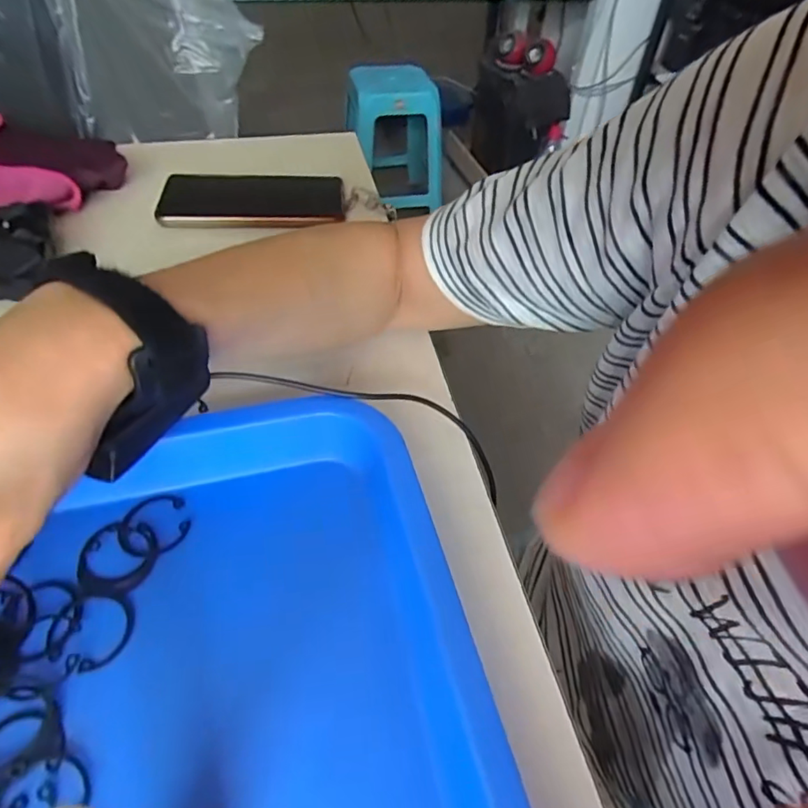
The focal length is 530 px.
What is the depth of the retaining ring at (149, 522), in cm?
27.9
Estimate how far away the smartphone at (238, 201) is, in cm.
49.3
